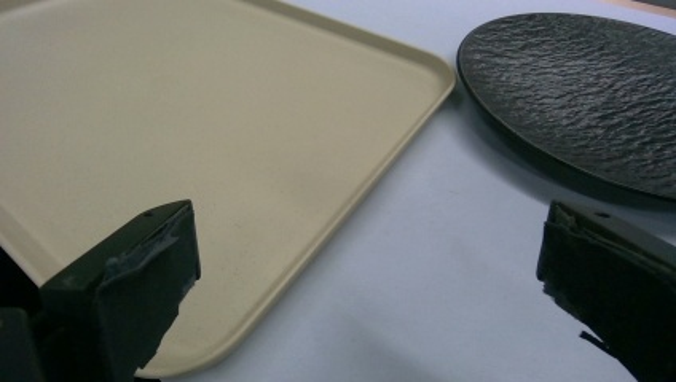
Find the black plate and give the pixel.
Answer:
[582,86]

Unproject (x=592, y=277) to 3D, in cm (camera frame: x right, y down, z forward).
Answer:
(5.4, 1.8, 7.2)

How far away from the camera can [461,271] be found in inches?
6.42

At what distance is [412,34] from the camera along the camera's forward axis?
31.1cm

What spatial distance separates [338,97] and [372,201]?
0.092 metres

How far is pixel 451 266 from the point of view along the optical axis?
16.4cm

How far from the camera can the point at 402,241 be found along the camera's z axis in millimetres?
172

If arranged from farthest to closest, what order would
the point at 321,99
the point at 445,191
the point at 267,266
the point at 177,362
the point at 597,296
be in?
the point at 321,99 > the point at 445,191 > the point at 267,266 > the point at 177,362 > the point at 597,296

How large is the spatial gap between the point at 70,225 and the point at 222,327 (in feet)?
0.328

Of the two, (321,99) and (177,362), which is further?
(321,99)

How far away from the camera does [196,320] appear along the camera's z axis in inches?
5.59

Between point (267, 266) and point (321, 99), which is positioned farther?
point (321, 99)

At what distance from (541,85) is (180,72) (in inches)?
10.49

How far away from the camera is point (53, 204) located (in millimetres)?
181

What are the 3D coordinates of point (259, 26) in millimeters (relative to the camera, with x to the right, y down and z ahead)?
(-70, -146, 307)

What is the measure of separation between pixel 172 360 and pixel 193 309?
0.068 ft

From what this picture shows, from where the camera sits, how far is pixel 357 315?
147mm

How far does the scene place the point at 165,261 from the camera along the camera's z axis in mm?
73

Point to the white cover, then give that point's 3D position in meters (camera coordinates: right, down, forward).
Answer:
(447, 255), at (0.053, 0.032, 0.168)

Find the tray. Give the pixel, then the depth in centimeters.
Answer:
(200, 128), 22.0 centimeters
